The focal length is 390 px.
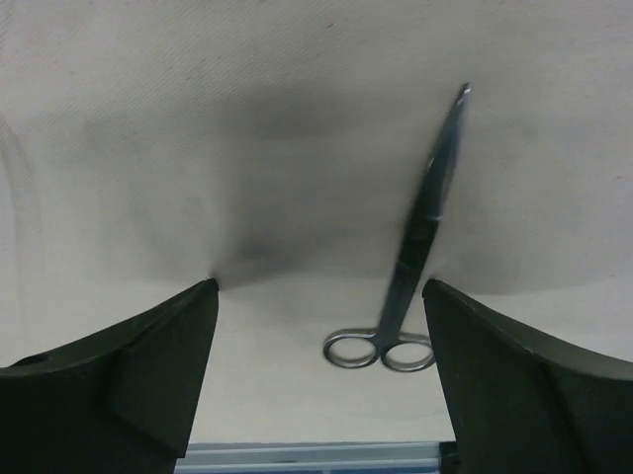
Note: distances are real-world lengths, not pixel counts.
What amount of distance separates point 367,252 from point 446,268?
30 mm

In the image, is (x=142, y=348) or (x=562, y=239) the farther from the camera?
(x=562, y=239)

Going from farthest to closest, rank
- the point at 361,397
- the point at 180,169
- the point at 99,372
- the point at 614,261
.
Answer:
the point at 361,397, the point at 614,261, the point at 180,169, the point at 99,372

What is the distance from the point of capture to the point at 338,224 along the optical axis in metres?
0.13

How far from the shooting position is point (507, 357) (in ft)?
0.27

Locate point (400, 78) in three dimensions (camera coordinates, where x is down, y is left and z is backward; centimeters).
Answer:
(-4.1, -1.9, -9.6)

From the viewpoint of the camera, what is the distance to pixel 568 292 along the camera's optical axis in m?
0.15

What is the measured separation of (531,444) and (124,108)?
0.12 metres

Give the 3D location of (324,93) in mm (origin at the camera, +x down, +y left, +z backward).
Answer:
(-38, 0, -99)

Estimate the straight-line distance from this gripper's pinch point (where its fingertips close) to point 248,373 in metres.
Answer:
0.08

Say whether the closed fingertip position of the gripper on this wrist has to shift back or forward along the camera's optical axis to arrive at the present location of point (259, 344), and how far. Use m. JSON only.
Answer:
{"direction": "forward", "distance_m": 0.028}

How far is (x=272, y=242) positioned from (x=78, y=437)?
8.0cm

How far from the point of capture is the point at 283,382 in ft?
0.66

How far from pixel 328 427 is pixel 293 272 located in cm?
13.7

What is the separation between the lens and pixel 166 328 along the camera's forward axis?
101 millimetres

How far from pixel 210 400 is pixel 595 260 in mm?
198

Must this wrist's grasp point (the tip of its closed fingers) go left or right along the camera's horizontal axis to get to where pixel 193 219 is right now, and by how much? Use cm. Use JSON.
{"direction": "left", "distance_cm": 4.2}

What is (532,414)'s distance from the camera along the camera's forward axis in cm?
7.4

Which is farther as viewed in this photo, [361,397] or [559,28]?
[361,397]

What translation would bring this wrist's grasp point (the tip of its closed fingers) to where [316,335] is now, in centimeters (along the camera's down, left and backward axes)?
(2.3, 0.2, -2.2)

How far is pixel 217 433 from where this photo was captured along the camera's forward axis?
249 millimetres

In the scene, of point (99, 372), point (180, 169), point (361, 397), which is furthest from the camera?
point (361, 397)

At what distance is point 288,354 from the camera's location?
0.18m

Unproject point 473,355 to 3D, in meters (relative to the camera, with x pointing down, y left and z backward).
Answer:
(0.030, -0.039, -0.102)

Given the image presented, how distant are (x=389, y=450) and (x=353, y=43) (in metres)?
0.26

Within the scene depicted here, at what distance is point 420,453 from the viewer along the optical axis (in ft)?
0.86

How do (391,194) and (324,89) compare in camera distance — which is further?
(391,194)
